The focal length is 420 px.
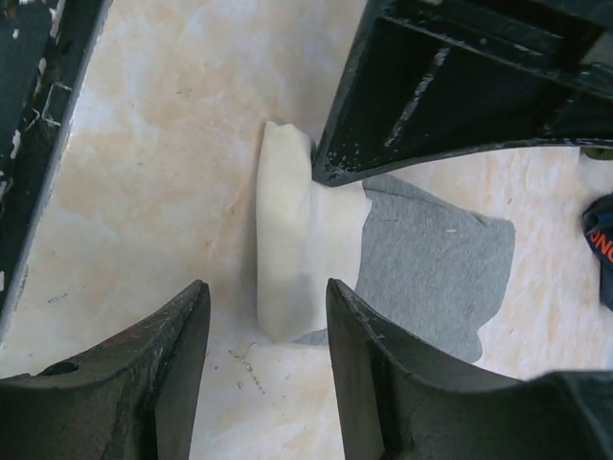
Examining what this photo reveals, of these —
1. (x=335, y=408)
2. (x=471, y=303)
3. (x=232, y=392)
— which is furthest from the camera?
(x=471, y=303)

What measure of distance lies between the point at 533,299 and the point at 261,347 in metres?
0.29

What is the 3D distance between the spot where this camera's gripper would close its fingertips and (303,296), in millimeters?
25

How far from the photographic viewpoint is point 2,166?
0.11 m

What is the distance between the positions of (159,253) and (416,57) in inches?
4.18

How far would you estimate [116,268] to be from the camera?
0.448 ft

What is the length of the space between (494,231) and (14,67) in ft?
0.89

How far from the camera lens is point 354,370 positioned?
0.10m

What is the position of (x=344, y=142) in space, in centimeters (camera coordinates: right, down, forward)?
(1.4, -3.3, 15.7)

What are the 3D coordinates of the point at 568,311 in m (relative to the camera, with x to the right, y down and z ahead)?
(0.272, 0.085, 0.445)

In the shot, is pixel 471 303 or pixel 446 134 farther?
pixel 471 303

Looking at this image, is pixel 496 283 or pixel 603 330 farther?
pixel 603 330

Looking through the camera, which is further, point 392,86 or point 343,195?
point 343,195

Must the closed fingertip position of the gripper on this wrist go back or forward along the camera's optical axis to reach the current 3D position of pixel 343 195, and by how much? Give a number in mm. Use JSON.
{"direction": "forward", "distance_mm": 33}

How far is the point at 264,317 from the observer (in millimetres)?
165

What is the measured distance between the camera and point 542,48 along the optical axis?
0.11m

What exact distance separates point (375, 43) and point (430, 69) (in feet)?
0.06

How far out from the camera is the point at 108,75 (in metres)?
0.13

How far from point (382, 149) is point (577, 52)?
66 mm

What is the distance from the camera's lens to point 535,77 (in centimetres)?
12.2

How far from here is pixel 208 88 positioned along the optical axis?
0.488 feet

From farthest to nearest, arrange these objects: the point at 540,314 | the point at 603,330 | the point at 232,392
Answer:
the point at 603,330, the point at 540,314, the point at 232,392

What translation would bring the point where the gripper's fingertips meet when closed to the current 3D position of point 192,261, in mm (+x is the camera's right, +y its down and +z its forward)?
(-29, -10, 7)

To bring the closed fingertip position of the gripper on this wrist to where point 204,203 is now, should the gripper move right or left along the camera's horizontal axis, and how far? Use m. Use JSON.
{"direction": "left", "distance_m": 0.025}

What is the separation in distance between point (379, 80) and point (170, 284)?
0.10m

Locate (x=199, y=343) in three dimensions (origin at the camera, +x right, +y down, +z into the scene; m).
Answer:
(-0.032, 0.034, 0.122)

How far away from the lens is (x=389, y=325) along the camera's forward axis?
10.3cm
